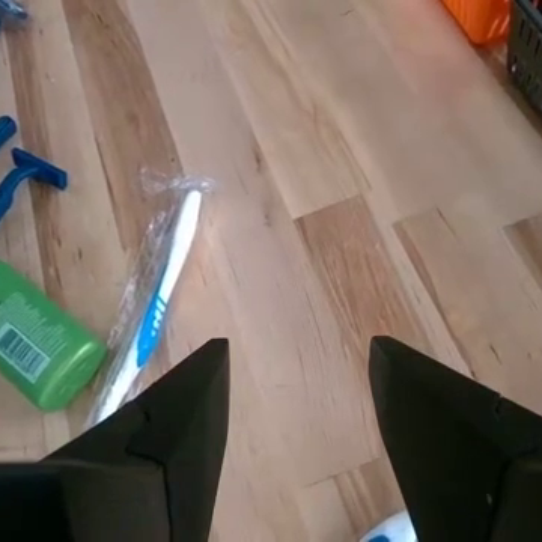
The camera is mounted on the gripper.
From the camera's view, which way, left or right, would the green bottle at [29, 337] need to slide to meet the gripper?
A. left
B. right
B.
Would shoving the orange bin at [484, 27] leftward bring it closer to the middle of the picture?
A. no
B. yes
B.
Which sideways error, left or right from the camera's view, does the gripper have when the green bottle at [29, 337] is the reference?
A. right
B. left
A.
